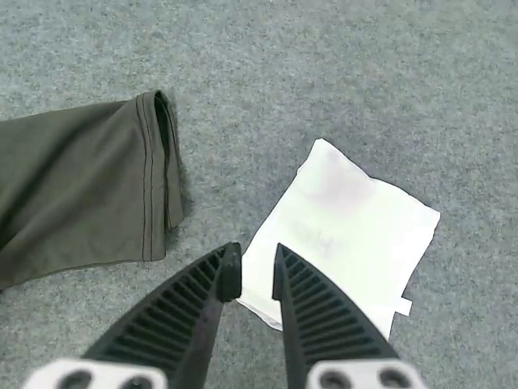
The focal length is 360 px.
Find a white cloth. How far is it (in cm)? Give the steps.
Location: (353, 224)
Endpoints: (269, 215), (410, 304)
Apparent size = √((410 - 269)² + (304 - 215)²) = 167 px
Physical size ≈ 15.1 cm
Distance = focal length · physical size / apparent size = 360 · 15.1 / 167 = 32.6 cm
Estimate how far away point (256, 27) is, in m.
0.40
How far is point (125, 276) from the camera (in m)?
0.32
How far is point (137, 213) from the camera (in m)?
0.32
